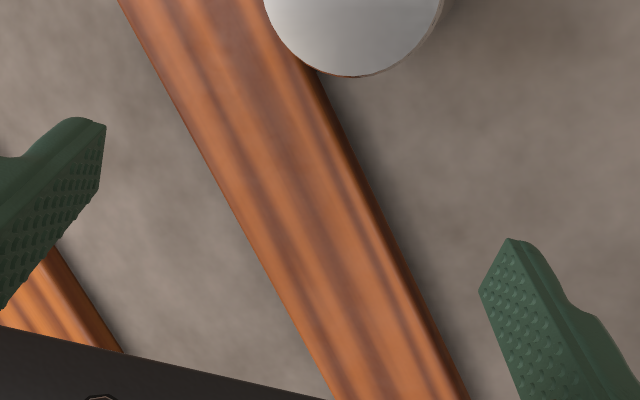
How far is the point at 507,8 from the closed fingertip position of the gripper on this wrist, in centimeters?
32.4

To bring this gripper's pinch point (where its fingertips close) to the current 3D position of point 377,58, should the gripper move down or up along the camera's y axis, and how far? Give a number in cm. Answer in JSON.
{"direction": "up", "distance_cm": 8.4}

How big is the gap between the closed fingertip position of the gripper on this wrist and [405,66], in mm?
322

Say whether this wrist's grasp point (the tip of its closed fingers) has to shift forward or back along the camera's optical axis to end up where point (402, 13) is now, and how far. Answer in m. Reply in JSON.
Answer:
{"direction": "forward", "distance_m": 0.149}

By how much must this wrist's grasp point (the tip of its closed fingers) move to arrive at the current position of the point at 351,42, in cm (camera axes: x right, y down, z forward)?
(2.2, -9.4, 16.4)

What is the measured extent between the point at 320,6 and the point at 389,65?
0.05m

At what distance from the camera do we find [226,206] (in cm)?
55.8

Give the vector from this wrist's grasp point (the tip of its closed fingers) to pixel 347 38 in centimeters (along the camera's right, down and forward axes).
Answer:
(2.0, -9.6, 16.4)

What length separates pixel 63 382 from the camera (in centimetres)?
5.7

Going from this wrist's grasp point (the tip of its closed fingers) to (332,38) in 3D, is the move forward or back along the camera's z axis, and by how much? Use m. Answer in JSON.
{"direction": "forward", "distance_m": 0.166}

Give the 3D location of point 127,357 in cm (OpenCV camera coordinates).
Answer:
(-2.2, 1.8, 6.2)

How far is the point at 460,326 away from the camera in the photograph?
0.53 m

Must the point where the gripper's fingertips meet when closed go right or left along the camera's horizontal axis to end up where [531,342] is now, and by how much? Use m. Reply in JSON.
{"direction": "right", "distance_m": 0.053}

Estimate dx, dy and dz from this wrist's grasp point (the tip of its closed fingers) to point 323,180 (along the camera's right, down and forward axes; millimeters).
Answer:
(7, -21, 324)

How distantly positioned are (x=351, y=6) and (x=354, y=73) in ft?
0.12

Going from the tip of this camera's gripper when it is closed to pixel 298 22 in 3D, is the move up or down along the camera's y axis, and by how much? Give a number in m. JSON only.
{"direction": "up", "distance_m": 0.107}

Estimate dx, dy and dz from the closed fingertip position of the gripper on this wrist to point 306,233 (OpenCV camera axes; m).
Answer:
(-0.009, 0.027, 0.351)

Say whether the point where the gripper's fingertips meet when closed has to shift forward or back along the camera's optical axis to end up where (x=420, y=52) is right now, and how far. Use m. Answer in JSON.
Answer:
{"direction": "forward", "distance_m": 0.285}

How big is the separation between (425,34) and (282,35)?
84 mm

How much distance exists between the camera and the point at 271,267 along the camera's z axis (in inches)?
20.96
